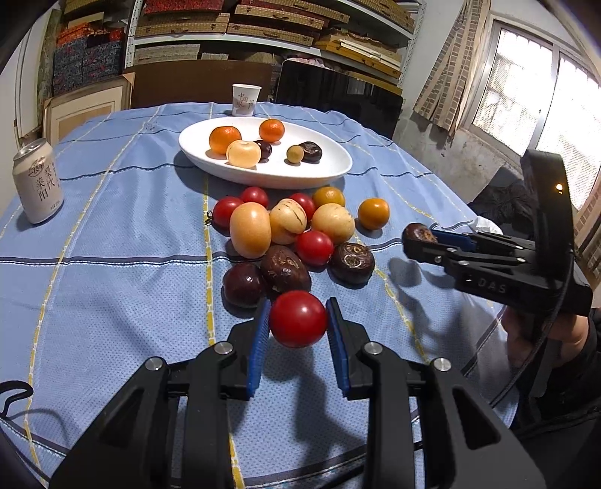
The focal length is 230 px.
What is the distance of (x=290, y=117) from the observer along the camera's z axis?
1.921 feet

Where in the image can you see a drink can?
(38,180)

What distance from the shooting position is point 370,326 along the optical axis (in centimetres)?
16.8

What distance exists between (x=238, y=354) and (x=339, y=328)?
4.1 cm

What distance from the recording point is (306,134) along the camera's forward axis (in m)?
0.396

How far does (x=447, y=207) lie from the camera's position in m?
0.380

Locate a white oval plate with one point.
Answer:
[331,169]

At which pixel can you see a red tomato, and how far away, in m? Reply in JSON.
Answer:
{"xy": [298, 318], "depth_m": 0.105}

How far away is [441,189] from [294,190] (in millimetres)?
359

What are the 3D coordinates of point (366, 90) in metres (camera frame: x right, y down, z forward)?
(0.482, -1.088, 1.276)

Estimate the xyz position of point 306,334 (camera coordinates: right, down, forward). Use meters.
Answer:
(0.005, 0.041, 0.105)

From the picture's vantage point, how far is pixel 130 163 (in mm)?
255

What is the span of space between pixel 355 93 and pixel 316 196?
1.473 m

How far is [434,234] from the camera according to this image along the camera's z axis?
0.680ft

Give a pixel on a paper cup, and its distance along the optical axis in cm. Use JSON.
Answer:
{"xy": [246, 98], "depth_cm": 46.5}

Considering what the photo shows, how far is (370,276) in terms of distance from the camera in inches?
8.23

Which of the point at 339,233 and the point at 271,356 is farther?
the point at 339,233

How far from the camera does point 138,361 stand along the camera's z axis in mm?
106

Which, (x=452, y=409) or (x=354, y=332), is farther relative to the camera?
(x=354, y=332)

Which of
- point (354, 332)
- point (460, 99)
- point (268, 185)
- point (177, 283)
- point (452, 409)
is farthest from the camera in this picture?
point (460, 99)

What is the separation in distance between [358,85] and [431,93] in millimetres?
557
